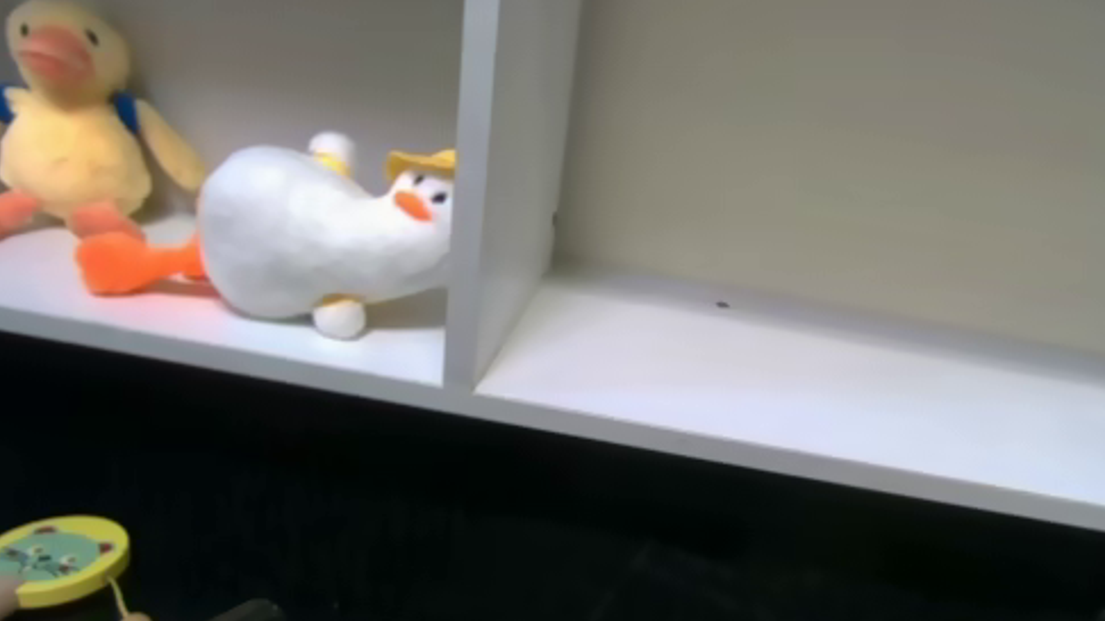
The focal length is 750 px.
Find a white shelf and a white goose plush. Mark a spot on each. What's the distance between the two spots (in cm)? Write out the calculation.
White shelf: at (878, 412), depth ≈ 36.3 cm
White goose plush: at (312, 233), depth ≈ 31.2 cm
Gap in the image plane ≈ 26.5 cm
Depth gap = 36.3 − 31.2 = 5.1 cm
Straight-line distance = √(gap in the image plane² + depth gap²) = √(26.5² + 5.1²) = 27.0 cm
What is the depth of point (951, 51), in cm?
42.6
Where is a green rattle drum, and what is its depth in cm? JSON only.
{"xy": [44, 562], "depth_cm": 29.0}
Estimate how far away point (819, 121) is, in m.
0.445
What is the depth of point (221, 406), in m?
0.431
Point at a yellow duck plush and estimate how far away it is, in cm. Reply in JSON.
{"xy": [48, 103], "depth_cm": 37.4}
